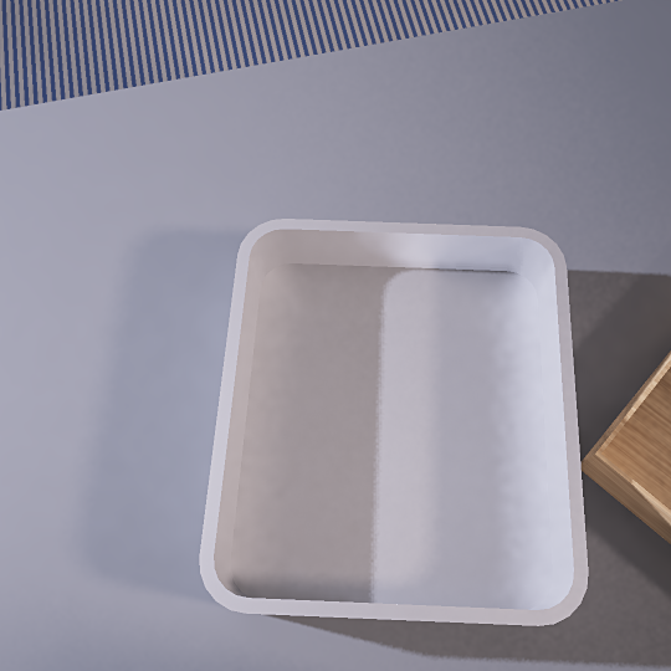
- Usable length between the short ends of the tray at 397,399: 13.1 cm
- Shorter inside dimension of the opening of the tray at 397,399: 11.4 cm
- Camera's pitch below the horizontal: 68 deg
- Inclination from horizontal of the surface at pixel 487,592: 0 deg
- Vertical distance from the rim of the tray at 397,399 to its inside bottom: 2.8 cm
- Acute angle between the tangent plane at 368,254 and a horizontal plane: 90 deg
